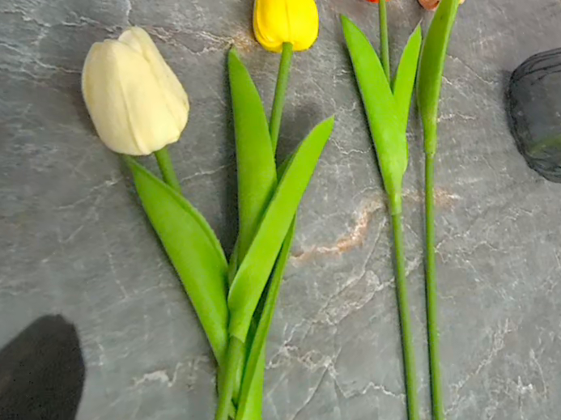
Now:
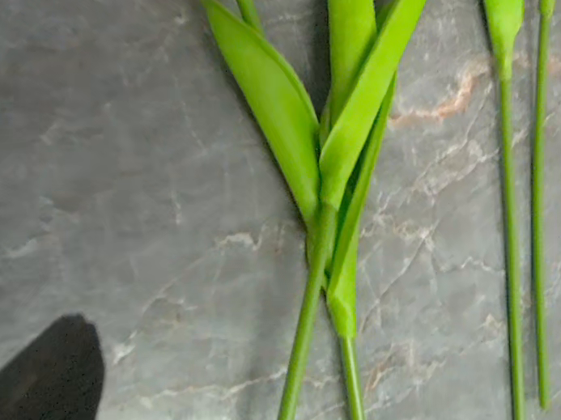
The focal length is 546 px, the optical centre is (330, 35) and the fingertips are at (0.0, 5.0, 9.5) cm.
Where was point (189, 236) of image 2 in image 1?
[111, 377]
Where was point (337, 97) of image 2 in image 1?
[244, 240]
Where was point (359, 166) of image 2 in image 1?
[262, 300]
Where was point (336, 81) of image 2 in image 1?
[243, 226]
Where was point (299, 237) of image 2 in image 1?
[211, 372]
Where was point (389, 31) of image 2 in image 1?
[287, 181]
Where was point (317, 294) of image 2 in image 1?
out of view
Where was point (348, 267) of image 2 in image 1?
[254, 396]
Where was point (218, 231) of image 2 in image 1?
[137, 370]
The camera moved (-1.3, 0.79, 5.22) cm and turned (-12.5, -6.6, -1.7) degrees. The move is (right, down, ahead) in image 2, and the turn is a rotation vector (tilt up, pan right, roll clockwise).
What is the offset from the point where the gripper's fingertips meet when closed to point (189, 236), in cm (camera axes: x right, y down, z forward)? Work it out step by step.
In image 1: (111, 377)
Lens distortion: small, but non-square pixels can throw off triangulation
Estimated depth ≈ 16.7 cm
Right of the camera ≈ -4.3 cm
Down from the camera ≈ 5.8 cm
From the fingertips = (right, down, depth) − fingertips = (-4.3, 5.8, 16.7) − (0.0, 5.0, 9.5) = (-4.3, 0.8, 7.2) cm
If I closed now, would that point be between the fingertips? no
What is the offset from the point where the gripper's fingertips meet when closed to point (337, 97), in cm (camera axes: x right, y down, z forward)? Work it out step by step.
In image 1: (244, 240)
Lens distortion: small
Corrected for the turn = (244, 240) rotated by (12.5, 6.6, 1.7) degrees = (307, 109)
Disparity in x = 307 − 337 = -30 px
Pixels from centre = 307 − 330 = -23 px
Depth = (focal length × move right − pixels from centre × move ahead) ÷ disparity = (546 × (-1.3) − (-23) × 5.22) ÷ (-30) = (-709.8 − (-120.06)) ÷ (-30) = -589.74 ÷ (-30) = 19.7 cm
Right of the camera = (x − centre x) × depth ÷ focal length = (337 − 330) × 19.7 ÷ 546 = 0.3 cm
Down from the camera = (y − centre y) × depth ÷ focal length = (97 − 35) × 19.7 ÷ 546 = 2.2 cm
From the fingertips = (right, down, depth) − fingertips = (0.3, 2.2, 19.7) − (0.0, 5.0, 9.5) = (0.3, -2.8, 10.2) cm
If I closed now, would that point be between the fingertips? no
